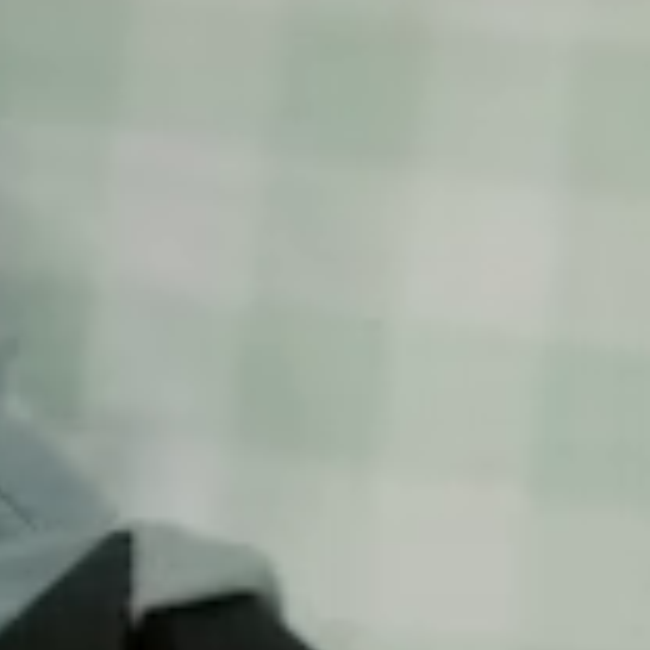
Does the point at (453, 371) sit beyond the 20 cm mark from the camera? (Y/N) Y
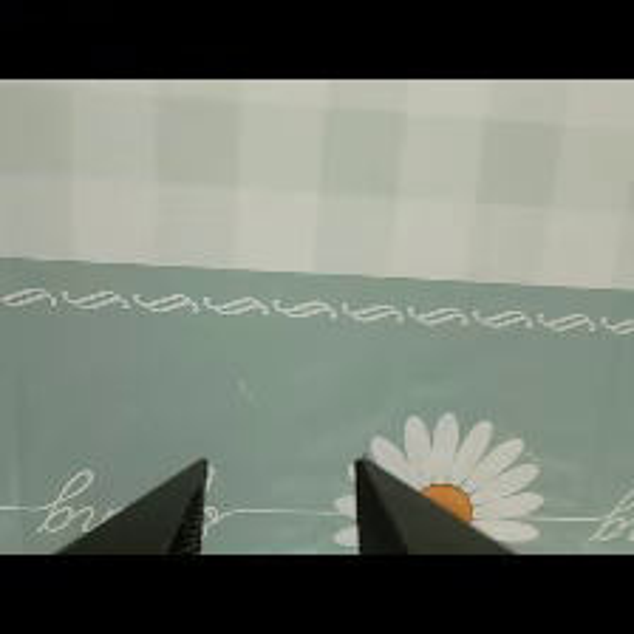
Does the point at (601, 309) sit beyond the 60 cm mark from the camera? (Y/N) N
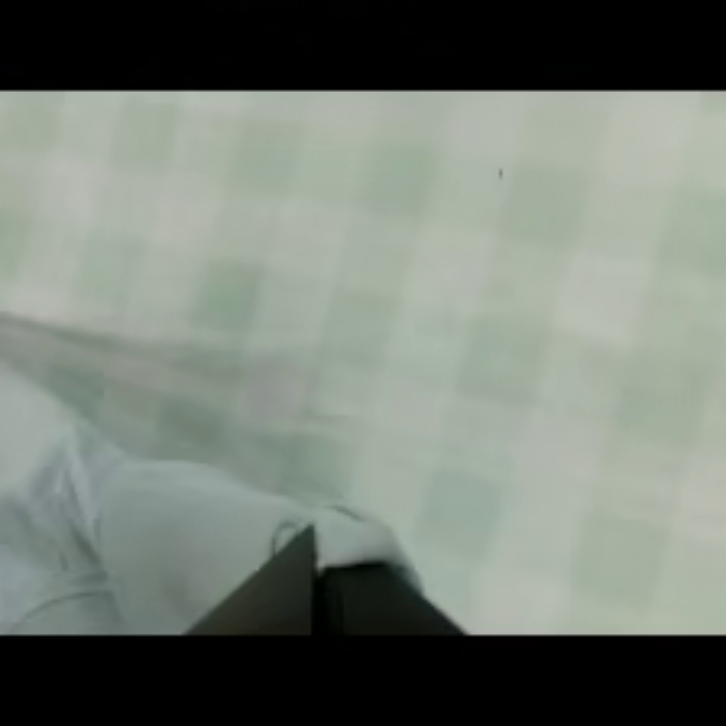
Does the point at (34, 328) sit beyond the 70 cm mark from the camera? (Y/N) N
